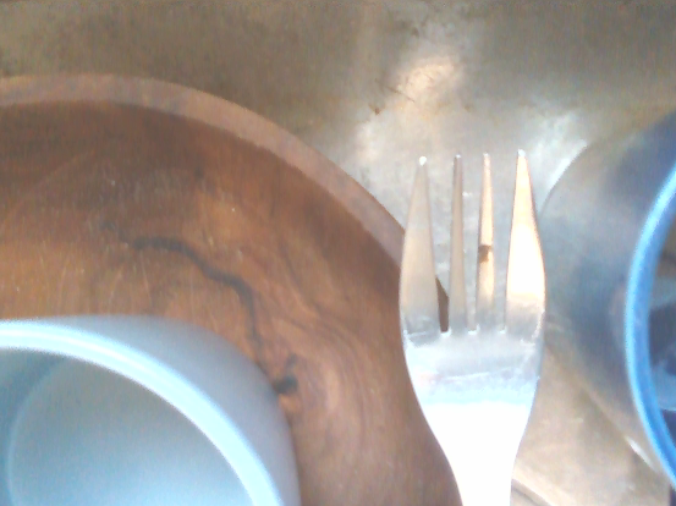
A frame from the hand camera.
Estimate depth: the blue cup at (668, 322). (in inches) 8.1 inches
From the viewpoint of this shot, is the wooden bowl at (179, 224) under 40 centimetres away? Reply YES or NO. YES
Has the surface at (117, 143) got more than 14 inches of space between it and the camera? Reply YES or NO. NO
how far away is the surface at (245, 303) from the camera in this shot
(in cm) 20.3 centimetres
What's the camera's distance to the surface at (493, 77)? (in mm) 207 millimetres
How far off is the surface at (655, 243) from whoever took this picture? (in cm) 11.6 centimetres
